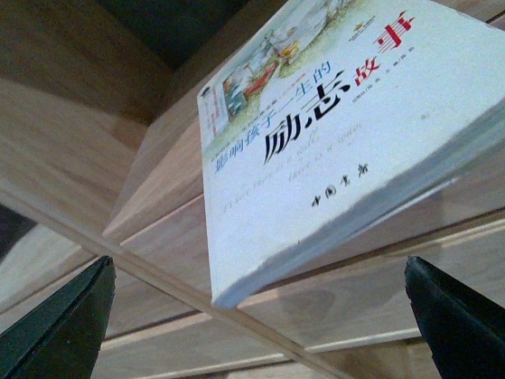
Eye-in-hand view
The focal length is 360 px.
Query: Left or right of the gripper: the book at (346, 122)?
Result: Right.
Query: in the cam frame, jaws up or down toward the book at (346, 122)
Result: Up.
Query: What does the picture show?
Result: A book with Chinese text on its pale cover sits against a light wooden surface, with two dark gripper fingers at the bottom edge.
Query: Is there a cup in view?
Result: No, there isn't.
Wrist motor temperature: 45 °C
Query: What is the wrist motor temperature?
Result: The wrist motor temperature is 45 °C.
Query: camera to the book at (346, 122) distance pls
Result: About 15.1 cm.
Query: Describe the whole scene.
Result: A tilted view shows a pale book with Chinese writing and a colorful illustration on its cover. Around it are light wooden surfaces with straight seams and edges. Two dark, rounded gripper fingers reach in from the lower left and lower right.
